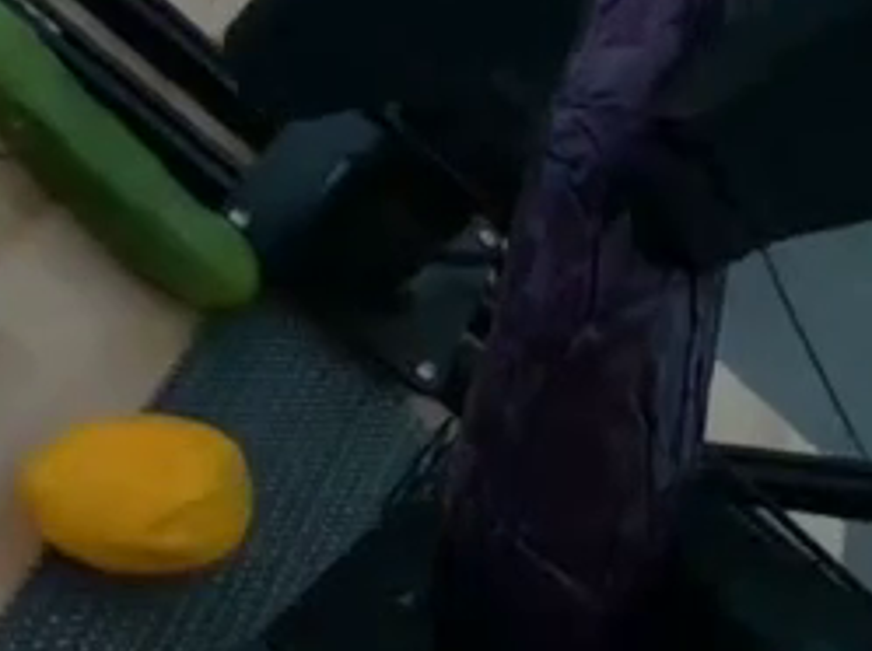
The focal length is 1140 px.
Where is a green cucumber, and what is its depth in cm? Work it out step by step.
Position in the image: (89, 159)
Edges: (56, 198), (125, 128)
Apparent span = √((125 - 56)² + (198 - 128)²) = 98 px
Actual span ≈ 4.0 cm
Depth = focal length × actual span / apparent span = 1140 × 4.0 / 98 = 46.5 cm
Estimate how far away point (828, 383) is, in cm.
260.8
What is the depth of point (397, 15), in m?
0.135
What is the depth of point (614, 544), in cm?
8.9
